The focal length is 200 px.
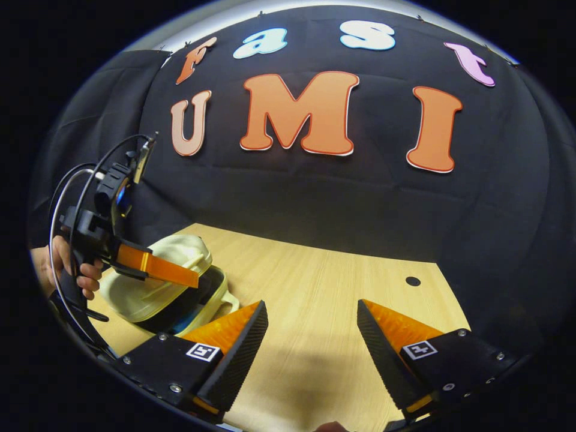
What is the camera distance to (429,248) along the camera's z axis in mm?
519

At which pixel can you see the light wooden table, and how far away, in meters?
[313,270], 0.572 meters

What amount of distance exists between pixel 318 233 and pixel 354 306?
12.21 inches

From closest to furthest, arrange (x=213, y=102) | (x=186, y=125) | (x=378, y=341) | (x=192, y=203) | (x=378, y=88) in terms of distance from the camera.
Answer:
(x=378, y=341), (x=378, y=88), (x=213, y=102), (x=186, y=125), (x=192, y=203)

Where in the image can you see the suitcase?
(163,288)

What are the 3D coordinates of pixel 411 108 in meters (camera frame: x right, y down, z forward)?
(0.318, -0.335, 0.359)

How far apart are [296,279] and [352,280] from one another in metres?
0.167

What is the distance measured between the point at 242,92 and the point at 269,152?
0.276m

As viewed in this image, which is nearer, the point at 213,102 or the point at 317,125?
the point at 317,125

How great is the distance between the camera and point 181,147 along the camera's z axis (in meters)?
0.689

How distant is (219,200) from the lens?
739 mm

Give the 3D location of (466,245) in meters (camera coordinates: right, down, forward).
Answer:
(0.613, 0.111, 0.445)

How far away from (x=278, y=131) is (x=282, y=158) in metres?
0.097

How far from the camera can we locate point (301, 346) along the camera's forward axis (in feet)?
1.014

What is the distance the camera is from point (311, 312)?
40.5cm

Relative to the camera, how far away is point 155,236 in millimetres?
862

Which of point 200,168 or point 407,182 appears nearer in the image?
point 407,182

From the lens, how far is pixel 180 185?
2.561 ft

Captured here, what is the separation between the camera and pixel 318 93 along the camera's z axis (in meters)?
0.435
